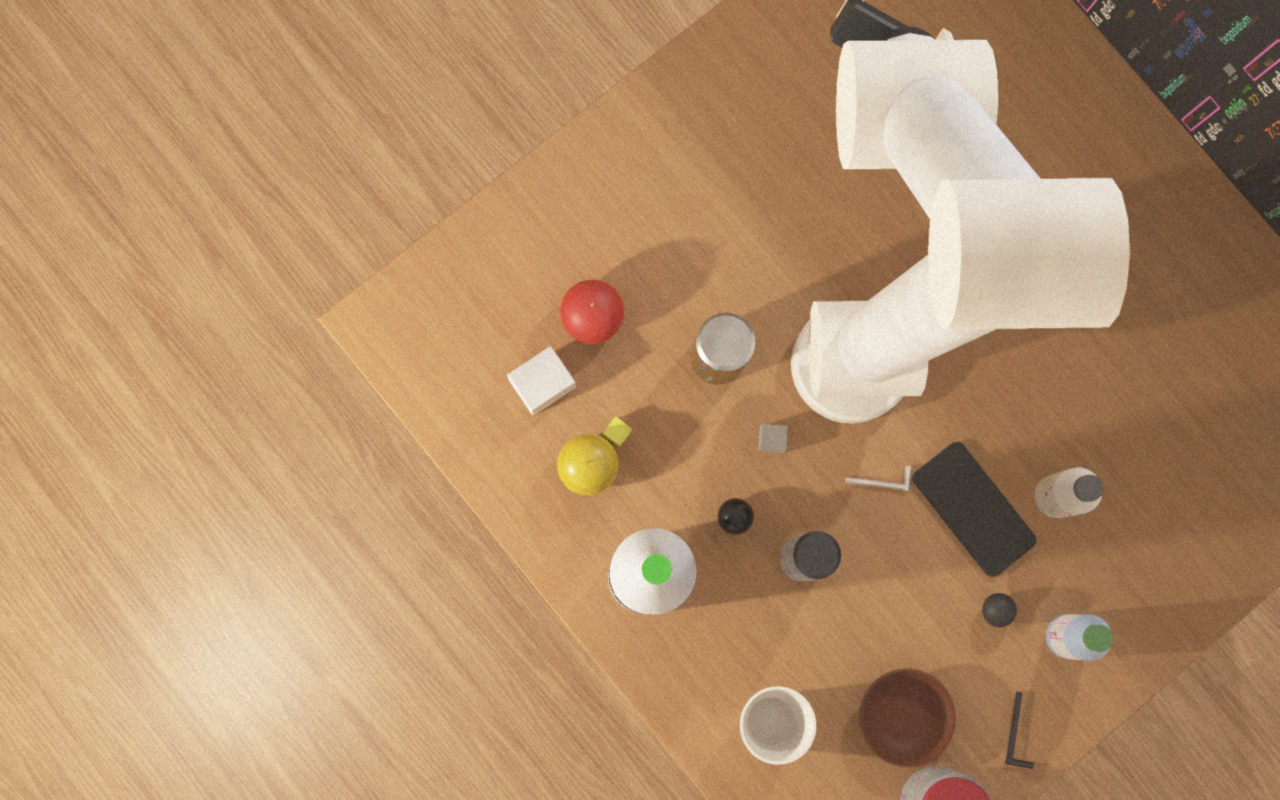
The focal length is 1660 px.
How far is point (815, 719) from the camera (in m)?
1.845
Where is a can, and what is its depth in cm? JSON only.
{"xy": [810, 556], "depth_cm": 181.4}
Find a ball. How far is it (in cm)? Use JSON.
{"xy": [735, 516], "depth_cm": 190.8}
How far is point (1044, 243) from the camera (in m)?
1.138
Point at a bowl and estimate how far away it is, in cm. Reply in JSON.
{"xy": [907, 717], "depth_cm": 192.4}
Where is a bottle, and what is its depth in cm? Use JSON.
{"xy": [1079, 637], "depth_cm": 184.4}
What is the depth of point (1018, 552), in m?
1.948
